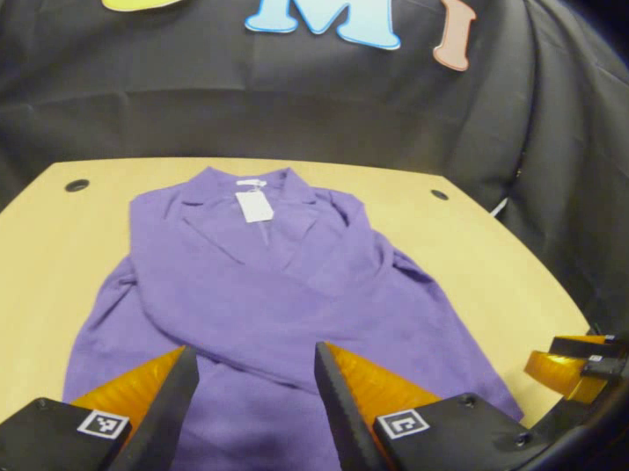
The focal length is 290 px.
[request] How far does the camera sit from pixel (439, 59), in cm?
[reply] 62.4 centimetres
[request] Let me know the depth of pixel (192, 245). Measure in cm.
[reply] 37.4 centimetres
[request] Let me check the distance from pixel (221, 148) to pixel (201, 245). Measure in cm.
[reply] 44.5 centimetres
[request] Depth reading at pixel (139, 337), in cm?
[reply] 23.1 centimetres
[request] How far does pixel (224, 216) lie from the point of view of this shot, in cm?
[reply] 46.2 centimetres
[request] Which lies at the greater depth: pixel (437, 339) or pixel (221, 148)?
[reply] pixel (221, 148)
